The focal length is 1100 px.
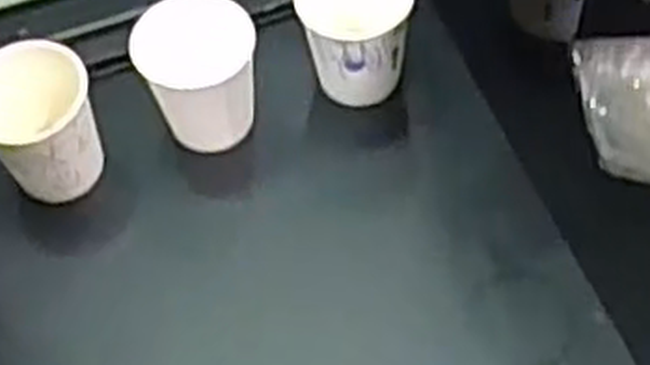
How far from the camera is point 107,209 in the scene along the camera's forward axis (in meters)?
0.67

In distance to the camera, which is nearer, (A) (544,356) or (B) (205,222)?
(A) (544,356)

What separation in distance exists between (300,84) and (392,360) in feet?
0.63

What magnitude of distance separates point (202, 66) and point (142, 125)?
0.09m

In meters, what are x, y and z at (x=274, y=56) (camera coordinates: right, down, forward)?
(-0.032, -0.080, 0.703)

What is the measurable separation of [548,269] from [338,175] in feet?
0.47

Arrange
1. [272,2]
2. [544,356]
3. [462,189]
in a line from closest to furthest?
[544,356] < [462,189] < [272,2]

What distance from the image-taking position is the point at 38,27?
764 millimetres

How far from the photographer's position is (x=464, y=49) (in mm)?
711

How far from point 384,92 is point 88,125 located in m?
0.18

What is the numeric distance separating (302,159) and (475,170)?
108 millimetres

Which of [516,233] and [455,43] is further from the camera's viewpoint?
[455,43]

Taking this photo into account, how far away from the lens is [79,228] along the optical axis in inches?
26.01

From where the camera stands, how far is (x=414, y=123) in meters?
0.69

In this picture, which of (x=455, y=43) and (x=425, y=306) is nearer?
(x=425, y=306)

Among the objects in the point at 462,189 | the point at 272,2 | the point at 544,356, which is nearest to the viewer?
the point at 544,356

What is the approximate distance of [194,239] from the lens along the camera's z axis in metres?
0.66

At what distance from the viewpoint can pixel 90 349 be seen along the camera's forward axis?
0.62m

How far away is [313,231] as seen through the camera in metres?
0.66

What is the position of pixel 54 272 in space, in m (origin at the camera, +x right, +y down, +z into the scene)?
(-0.155, 0.052, 0.640)

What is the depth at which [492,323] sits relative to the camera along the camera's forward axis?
2.001ft

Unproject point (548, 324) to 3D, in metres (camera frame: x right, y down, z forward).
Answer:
(0.123, 0.078, 0.604)

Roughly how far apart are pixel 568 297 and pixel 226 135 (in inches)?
8.95
